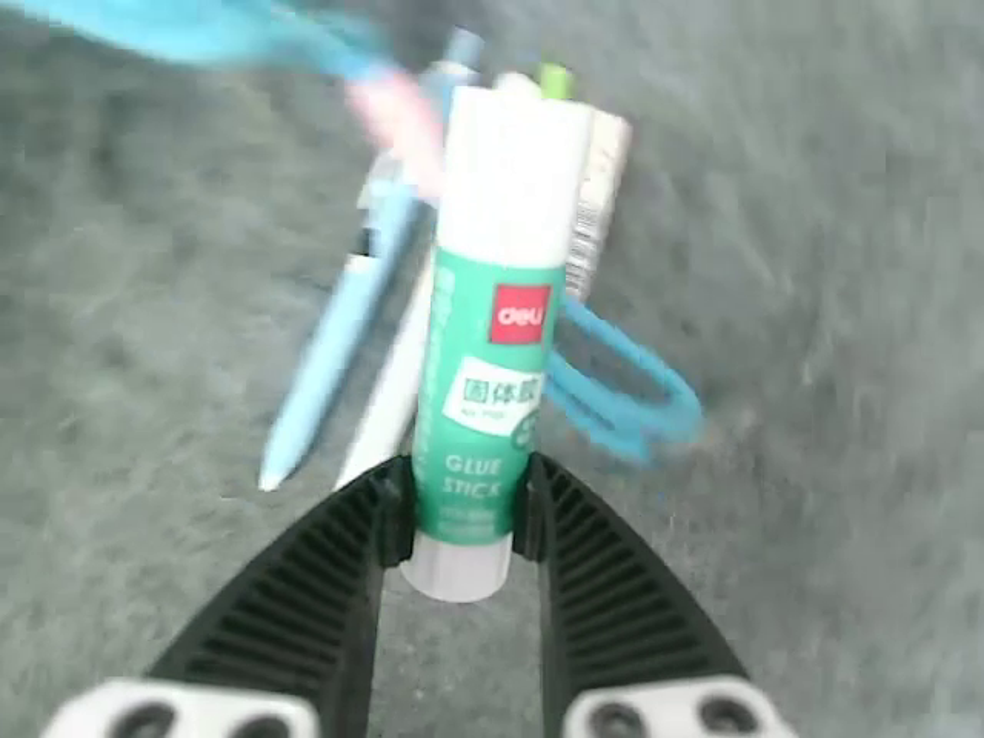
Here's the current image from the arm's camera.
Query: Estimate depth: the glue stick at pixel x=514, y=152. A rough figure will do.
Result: 10 cm
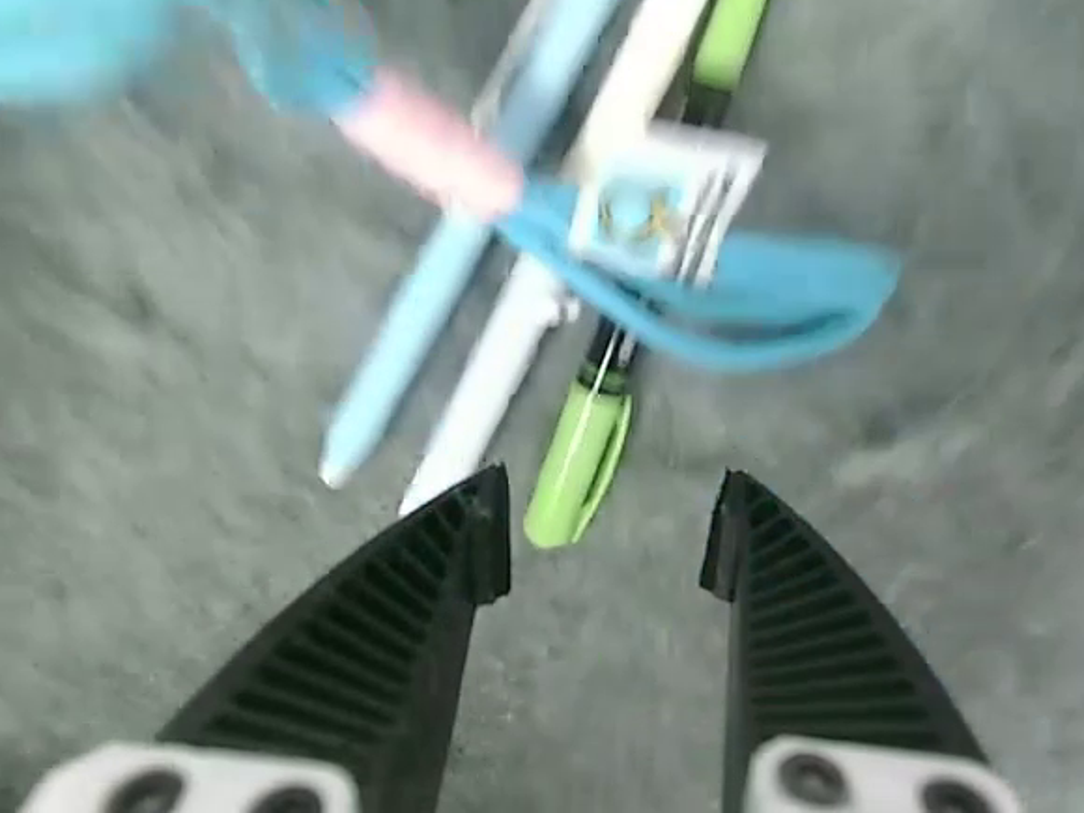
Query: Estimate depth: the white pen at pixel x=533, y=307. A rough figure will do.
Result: 18 cm
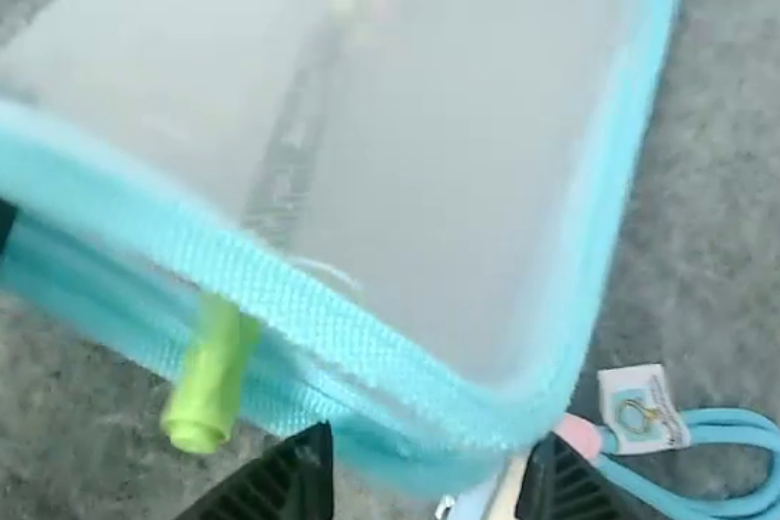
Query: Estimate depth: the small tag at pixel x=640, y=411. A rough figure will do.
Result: 22 cm
